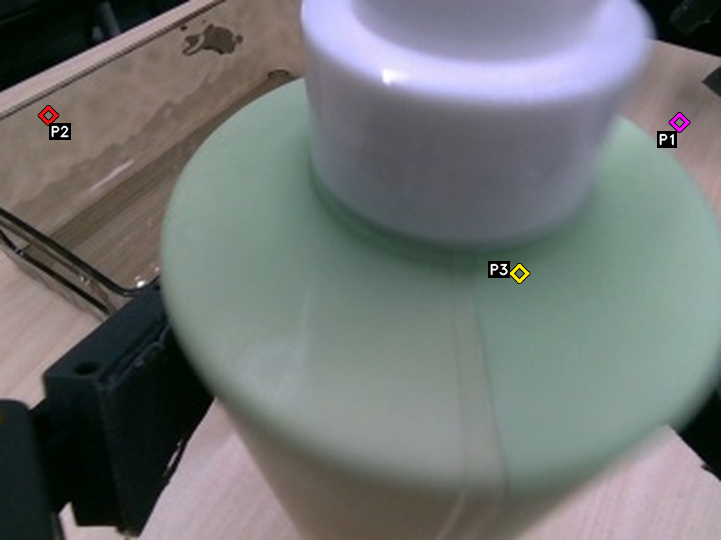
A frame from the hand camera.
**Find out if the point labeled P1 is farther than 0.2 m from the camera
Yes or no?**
yes

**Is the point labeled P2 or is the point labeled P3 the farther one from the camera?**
point labeled P2

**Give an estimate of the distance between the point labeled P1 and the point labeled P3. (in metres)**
0.417

